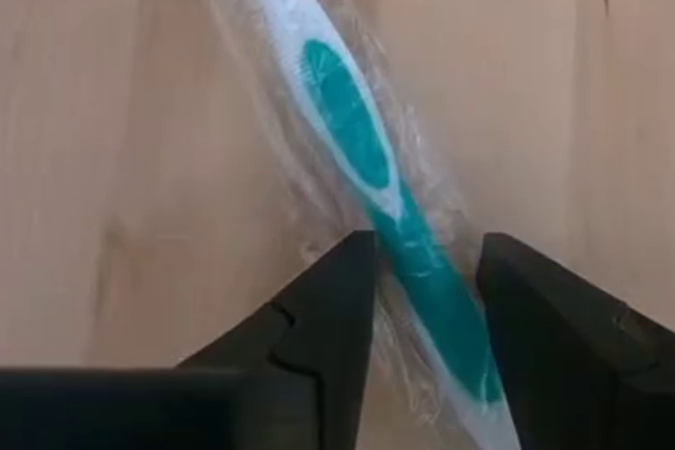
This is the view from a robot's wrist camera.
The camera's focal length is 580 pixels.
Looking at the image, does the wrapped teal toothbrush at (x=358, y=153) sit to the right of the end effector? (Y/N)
N
